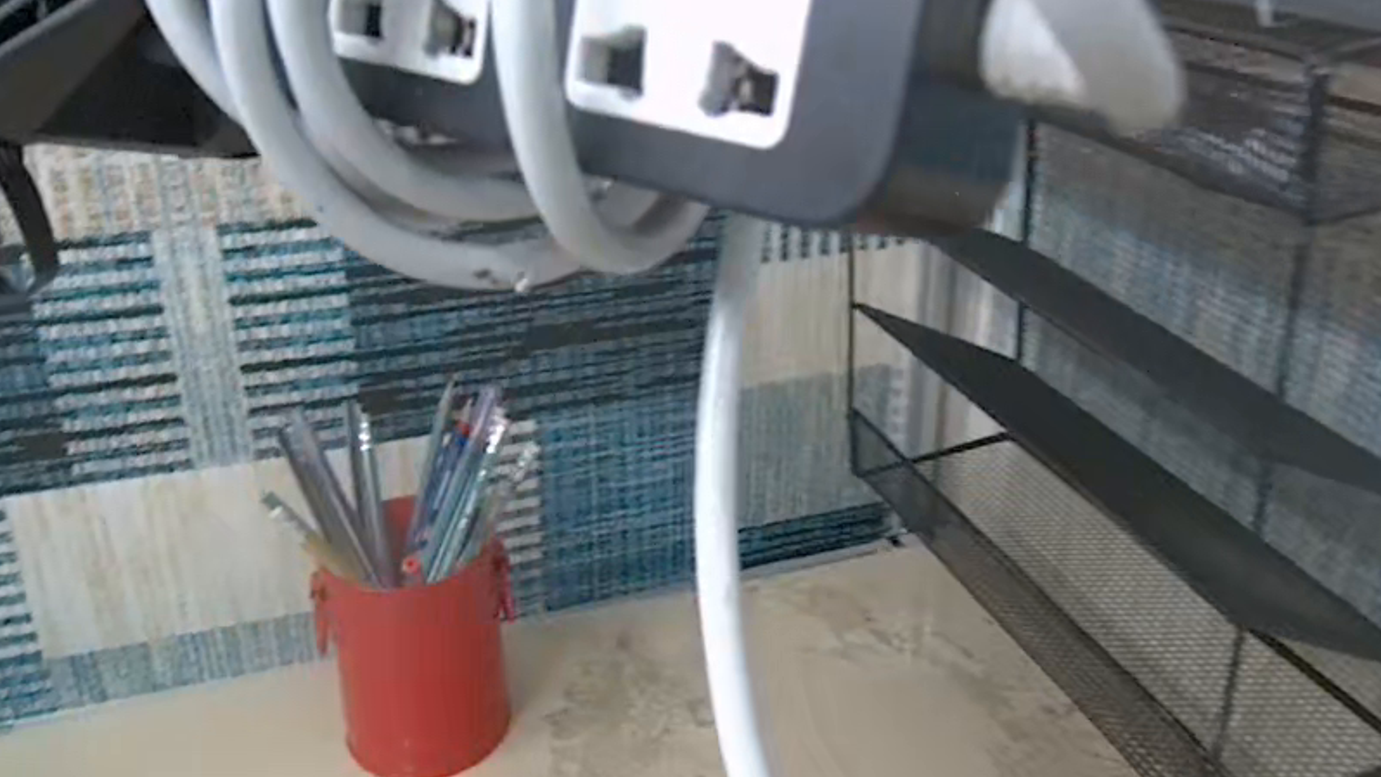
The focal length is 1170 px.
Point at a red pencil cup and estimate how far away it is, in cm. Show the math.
Pixel: (419, 642)
Edge pixels: (341, 682), (500, 650)
Span in pixels = √((500 - 341)² + (682 - 650)²) = 162 px
True span ≈ 8.5 cm
Depth = focal length × true span / span in pixels = 1170 × 8.5 / 162 = 61.4 cm
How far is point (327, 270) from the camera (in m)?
0.710
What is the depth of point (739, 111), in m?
0.139
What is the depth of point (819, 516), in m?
0.903
